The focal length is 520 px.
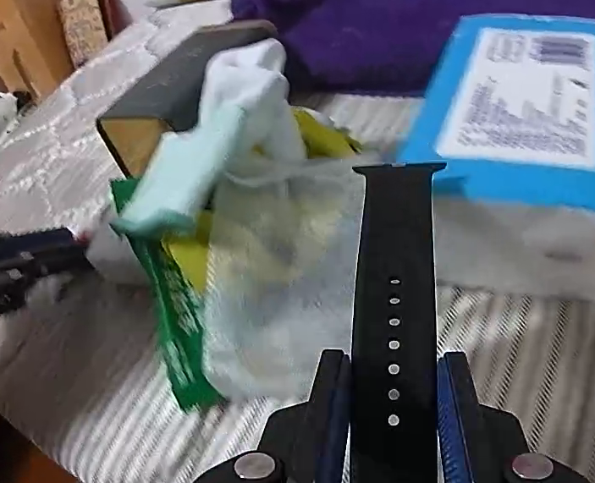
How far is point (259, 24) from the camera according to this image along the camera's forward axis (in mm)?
350

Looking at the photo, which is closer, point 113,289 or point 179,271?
point 179,271

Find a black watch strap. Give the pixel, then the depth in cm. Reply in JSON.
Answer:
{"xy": [393, 335], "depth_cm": 12.7}

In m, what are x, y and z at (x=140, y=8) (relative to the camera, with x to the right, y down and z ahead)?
(-0.335, -0.462, 0.949)

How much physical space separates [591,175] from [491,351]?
3.23 inches

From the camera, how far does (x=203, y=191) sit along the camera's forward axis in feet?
0.702

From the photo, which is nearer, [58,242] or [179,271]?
[179,271]

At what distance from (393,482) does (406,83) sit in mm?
284

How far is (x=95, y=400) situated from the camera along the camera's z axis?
251 mm

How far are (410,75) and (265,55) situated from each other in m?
0.125

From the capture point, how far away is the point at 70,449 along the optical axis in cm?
23.6

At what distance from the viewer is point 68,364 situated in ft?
0.902

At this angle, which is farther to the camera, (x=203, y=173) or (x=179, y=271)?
(x=179, y=271)

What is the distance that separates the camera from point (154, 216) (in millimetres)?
225

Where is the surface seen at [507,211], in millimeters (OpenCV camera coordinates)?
(75, -11, 176)

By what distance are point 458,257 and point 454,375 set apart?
0.112 meters

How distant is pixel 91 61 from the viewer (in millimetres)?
635

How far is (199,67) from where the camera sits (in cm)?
32.5
